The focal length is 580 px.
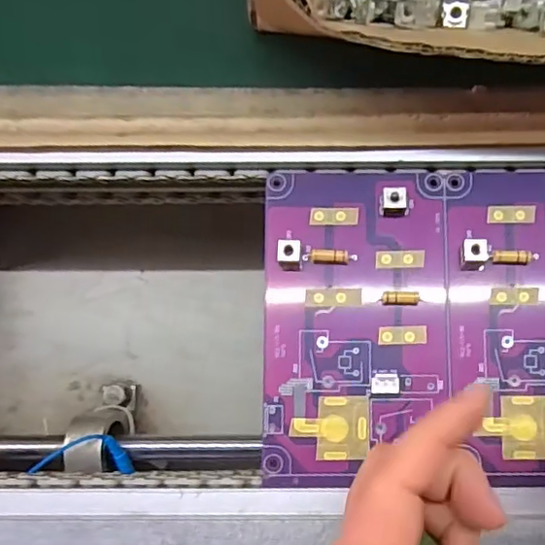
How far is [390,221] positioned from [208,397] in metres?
0.183

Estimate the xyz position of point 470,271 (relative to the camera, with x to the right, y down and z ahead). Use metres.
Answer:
(0.091, 0.000, 0.260)

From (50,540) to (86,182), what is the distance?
0.543 ft

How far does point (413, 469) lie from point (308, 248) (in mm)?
133

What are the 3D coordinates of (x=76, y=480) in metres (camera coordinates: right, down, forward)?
(-0.087, 0.095, 0.268)

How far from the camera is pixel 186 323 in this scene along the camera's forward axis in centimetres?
39.2

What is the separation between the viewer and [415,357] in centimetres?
25.3

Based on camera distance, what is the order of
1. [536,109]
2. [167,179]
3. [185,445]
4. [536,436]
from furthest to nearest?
1. [185,445]
2. [167,179]
3. [536,109]
4. [536,436]

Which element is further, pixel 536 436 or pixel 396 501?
pixel 536 436

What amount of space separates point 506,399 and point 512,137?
12.0cm

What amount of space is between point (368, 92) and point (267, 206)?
0.225ft

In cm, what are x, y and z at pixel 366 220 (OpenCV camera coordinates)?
(4.5, -2.4, 27.3)

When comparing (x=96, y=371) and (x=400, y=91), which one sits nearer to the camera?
(x=400, y=91)

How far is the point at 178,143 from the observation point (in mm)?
286

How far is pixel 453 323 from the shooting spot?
0.838ft

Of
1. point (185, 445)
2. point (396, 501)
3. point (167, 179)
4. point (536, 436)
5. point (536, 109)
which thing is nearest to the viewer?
point (396, 501)

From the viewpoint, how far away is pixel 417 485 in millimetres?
160

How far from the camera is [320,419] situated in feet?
0.829

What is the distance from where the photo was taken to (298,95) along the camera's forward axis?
0.902ft

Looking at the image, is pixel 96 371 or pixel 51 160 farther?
pixel 96 371

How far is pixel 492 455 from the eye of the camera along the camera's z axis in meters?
0.238

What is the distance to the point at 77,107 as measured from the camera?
0.290 meters

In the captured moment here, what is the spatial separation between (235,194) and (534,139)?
0.152 m
